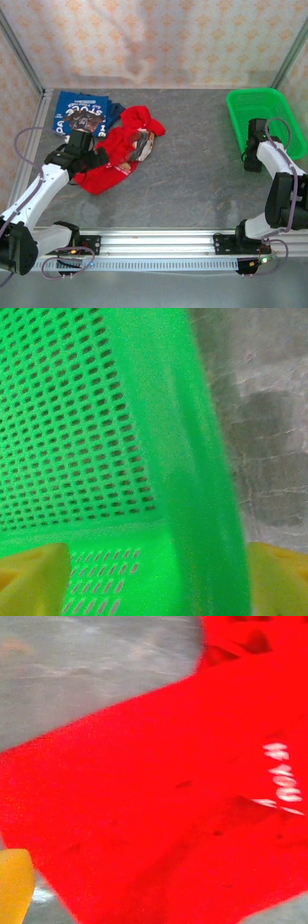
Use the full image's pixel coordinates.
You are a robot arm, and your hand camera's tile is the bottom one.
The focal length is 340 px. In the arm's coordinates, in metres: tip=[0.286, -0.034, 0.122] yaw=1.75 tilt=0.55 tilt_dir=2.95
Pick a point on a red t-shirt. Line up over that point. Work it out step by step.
Red t-shirt: pixel (183, 809)
Where the gripper would land: (164, 804)
Offset right in the picture ≈ 0.011 m
Offset up in the picture ≈ -0.003 m
Picture right, in the arm's axes = (cos(yaw), sin(yaw)) = (cos(1.75), sin(1.75)) = (-0.178, 0.984)
Picture up, in the arm's axes = (-sin(yaw), cos(yaw)) = (-0.984, -0.178)
Move = offset right × picture right + offset up × picture up = 0.011 × (-0.178, 0.984) + (-0.003) × (-0.984, -0.178) = (0.001, 0.011) m
Target = tip + move = (0.286, -0.034) + (0.001, 0.011) = (0.287, -0.023) m
Length of the move = √(0.001² + 0.011²) = 0.011 m
Lined up already (within 0.02 m)? 0.011 < 0.02, so yes
